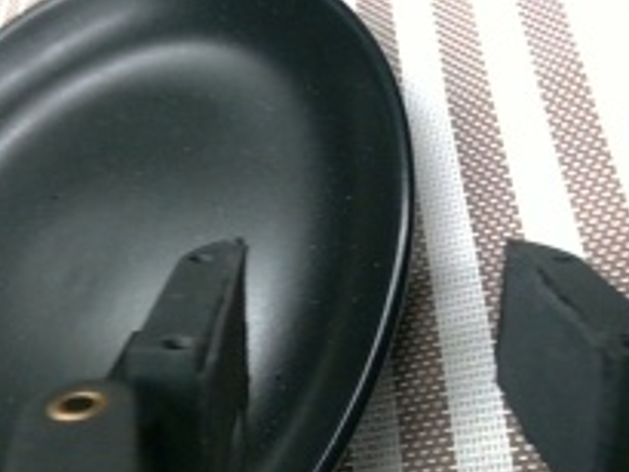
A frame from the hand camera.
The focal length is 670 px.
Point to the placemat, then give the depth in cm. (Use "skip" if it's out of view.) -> (523, 62), 17.3 centimetres
